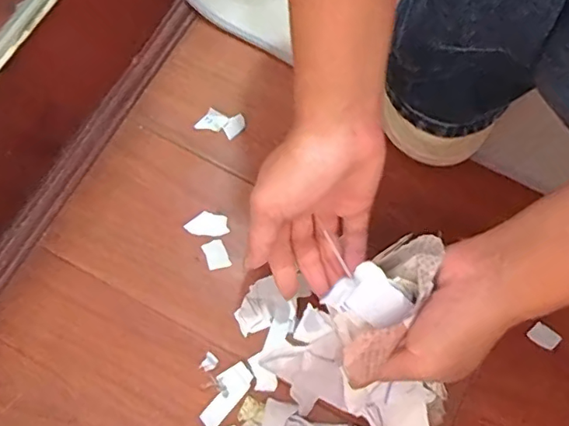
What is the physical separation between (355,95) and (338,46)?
0.027m

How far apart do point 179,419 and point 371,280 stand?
0.192 m

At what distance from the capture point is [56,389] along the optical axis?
41.4cm

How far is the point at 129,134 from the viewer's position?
46.8 cm

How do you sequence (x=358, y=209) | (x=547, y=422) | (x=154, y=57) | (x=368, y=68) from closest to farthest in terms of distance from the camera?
(x=368, y=68) < (x=358, y=209) < (x=547, y=422) < (x=154, y=57)

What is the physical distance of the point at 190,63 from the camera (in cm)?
48.9

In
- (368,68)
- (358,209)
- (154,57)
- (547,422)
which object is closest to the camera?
(368,68)

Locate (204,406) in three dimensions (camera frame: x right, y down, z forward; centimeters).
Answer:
(-6.1, 14.6, 40.9)

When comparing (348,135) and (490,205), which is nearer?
(348,135)

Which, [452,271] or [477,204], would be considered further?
[477,204]

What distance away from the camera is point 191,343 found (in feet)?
1.392

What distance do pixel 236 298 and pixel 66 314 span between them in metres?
0.134

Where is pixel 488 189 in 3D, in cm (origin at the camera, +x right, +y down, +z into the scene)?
(18.7, -2.2, 49.9)

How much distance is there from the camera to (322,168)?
30.3cm

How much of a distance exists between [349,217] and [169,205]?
0.544ft

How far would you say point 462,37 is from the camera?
319 mm

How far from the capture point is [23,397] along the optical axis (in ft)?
1.352

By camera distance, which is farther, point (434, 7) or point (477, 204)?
point (477, 204)

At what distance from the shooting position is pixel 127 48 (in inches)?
18.10

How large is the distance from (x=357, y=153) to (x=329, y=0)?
3.31 inches

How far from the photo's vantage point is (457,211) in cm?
50.2

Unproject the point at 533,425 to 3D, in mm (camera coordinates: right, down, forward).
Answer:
(192, 164, 419)

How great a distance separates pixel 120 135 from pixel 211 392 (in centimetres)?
22.7
